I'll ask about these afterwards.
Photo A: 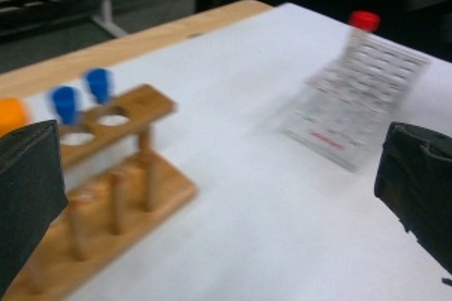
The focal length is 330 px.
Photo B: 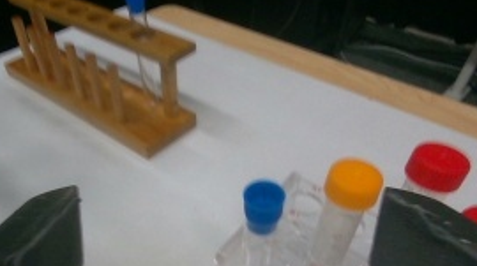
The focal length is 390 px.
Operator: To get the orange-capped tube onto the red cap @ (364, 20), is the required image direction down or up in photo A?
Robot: Up
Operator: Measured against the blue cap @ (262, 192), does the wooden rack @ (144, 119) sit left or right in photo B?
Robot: Left
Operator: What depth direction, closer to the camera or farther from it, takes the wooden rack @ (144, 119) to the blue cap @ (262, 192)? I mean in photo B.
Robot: Closer
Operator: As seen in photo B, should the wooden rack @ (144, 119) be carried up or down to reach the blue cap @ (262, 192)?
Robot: Down
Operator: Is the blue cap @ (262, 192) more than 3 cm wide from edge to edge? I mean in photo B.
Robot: No
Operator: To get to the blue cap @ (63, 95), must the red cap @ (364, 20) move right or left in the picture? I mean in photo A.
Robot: Left
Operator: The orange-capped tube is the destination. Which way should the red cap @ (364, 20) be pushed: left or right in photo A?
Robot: Left
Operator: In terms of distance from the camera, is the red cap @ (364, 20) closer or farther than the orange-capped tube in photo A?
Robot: Farther
